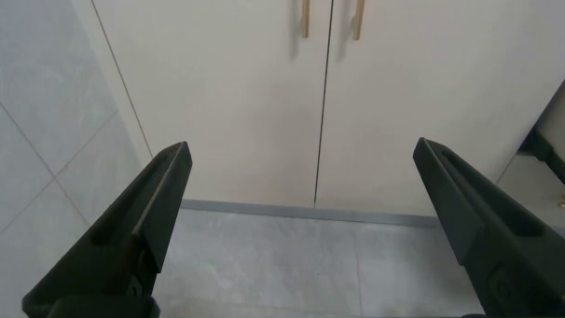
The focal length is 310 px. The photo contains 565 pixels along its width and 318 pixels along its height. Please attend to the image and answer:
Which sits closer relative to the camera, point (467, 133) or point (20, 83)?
point (20, 83)

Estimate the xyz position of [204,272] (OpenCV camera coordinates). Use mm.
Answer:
(-200, 291, 765)

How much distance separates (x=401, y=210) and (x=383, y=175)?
0.135 m

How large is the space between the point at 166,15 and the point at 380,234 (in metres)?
0.733

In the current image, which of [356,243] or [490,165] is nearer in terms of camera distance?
[490,165]

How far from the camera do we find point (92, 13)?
1.653ft

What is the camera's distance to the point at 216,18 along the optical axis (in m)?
0.493

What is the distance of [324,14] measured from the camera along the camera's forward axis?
475 millimetres

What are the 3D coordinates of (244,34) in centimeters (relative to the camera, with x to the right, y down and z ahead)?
(-6.4, -20.9, 50.6)

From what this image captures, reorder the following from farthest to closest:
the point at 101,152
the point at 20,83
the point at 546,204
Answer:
1. the point at 546,204
2. the point at 101,152
3. the point at 20,83

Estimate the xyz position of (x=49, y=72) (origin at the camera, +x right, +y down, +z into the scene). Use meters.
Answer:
(-0.365, -0.136, 0.468)

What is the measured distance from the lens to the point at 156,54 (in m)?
0.542

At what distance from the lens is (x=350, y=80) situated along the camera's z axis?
0.545 m

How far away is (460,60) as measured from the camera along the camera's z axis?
0.502 meters

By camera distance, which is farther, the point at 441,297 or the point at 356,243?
the point at 356,243

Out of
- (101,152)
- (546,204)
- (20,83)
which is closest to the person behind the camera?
(20,83)

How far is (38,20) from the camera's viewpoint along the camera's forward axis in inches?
17.52

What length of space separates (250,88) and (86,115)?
11.94 inches

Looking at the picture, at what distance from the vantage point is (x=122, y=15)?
19.76 inches

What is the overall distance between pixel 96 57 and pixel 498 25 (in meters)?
0.682

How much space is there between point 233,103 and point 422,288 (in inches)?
24.67

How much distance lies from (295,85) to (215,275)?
1.682 feet

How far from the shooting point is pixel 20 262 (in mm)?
442
